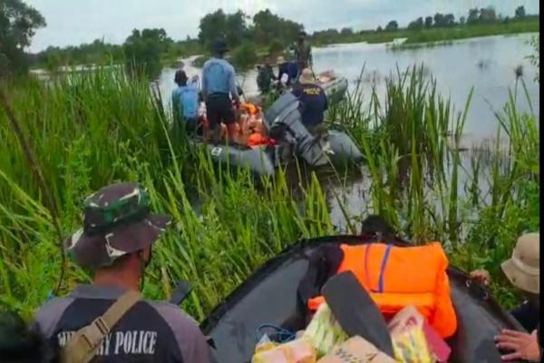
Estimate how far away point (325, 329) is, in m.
2.523
